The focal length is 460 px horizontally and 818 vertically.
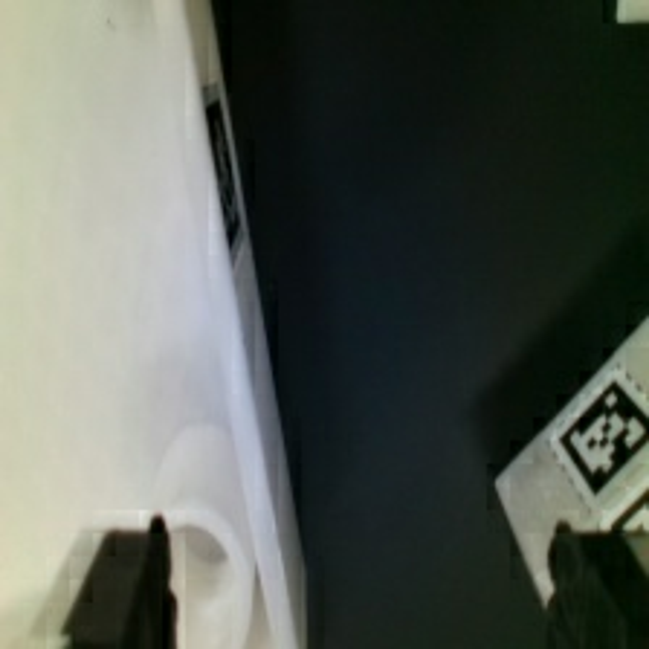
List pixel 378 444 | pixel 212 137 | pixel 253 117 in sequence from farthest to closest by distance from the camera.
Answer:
pixel 378 444 > pixel 253 117 > pixel 212 137

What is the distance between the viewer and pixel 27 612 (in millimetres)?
154

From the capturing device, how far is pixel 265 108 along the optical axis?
129 millimetres

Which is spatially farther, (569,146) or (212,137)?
(569,146)

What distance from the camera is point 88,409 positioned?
0.141 metres

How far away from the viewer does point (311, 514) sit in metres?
0.154

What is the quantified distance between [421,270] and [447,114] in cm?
2.7

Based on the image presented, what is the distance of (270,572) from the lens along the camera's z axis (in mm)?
119

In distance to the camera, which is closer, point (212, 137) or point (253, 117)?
point (212, 137)

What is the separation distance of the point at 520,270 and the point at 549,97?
29mm

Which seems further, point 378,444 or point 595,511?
point 378,444

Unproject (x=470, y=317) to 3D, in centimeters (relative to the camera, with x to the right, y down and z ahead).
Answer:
(4.4, 0.0, 14.3)

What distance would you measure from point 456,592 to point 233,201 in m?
0.109

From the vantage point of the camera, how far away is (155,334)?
13.8 centimetres

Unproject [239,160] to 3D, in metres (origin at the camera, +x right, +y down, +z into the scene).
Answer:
(-0.026, -0.026, 0.131)

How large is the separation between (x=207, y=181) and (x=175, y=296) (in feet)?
0.123

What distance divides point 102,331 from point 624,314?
0.161m

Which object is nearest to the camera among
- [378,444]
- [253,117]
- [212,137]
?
[212,137]

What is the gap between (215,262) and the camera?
0.108 metres

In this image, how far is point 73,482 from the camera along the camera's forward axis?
0.477 feet

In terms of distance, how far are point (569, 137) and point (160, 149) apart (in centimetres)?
11.7

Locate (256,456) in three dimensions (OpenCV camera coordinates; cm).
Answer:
(-1.8, 1.9, 11.4)

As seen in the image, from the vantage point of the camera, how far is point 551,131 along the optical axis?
0.134 metres
